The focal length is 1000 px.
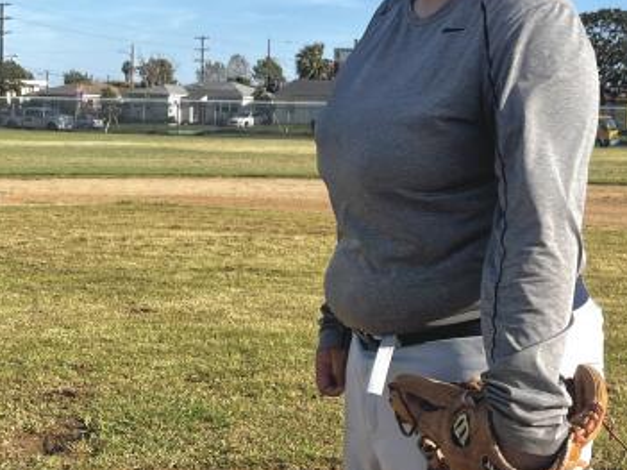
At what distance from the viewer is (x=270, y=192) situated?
17.3m

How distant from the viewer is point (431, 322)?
1903mm

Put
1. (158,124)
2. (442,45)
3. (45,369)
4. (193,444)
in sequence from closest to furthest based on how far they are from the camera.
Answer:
(442,45)
(193,444)
(45,369)
(158,124)

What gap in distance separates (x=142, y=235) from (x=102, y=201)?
160 inches

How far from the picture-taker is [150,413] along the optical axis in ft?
16.7

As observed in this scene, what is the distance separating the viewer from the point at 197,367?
590 cm

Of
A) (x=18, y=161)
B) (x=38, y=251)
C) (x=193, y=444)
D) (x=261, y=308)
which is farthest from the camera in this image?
(x=18, y=161)

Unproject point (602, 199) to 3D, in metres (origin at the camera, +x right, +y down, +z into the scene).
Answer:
(4.90, -0.60, 16.56)

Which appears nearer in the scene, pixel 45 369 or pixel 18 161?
pixel 45 369

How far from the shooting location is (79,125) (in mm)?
64243

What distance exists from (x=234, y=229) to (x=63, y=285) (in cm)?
382

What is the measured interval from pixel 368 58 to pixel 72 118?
6436 centimetres

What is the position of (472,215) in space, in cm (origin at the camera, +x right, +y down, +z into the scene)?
(29, -4, 182)

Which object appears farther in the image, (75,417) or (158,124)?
(158,124)

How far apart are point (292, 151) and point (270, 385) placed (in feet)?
98.1

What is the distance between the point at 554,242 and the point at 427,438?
430 mm

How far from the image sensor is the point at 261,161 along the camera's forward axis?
27.0 meters

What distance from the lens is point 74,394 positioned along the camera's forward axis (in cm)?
543

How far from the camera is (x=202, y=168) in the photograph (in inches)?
910

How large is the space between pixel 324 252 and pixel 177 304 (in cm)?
291

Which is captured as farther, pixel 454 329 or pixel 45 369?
pixel 45 369

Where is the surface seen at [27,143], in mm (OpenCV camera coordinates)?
(-10233, -3350, 37506)

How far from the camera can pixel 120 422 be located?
499cm
